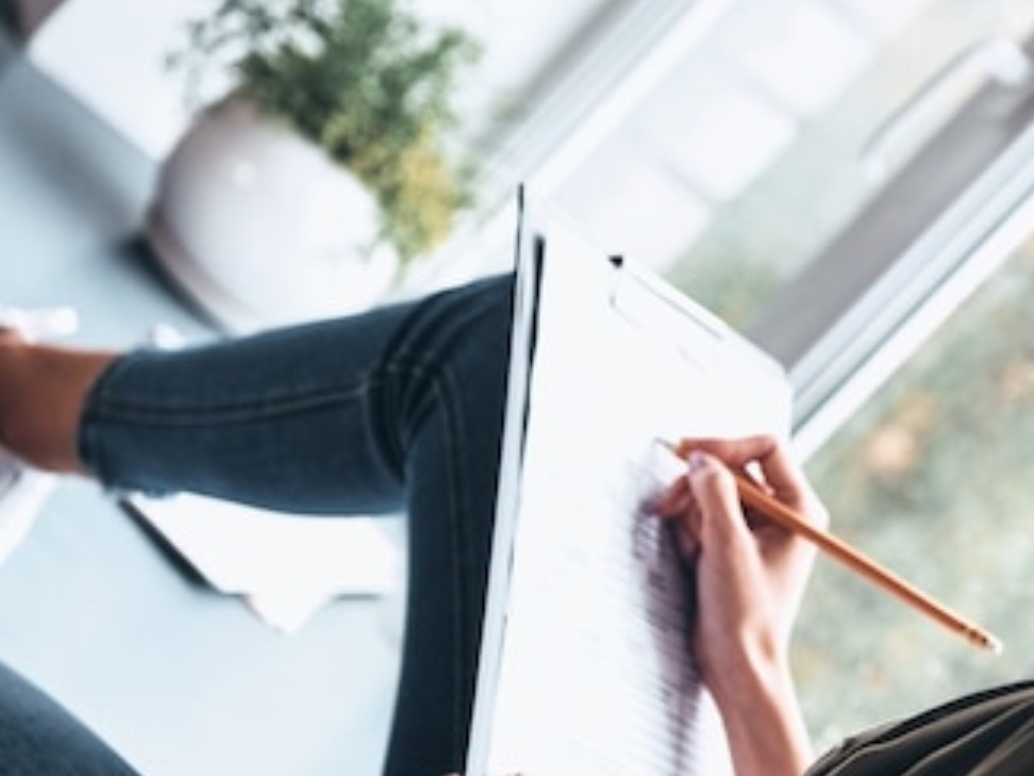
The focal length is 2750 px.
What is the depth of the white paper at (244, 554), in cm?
179.6
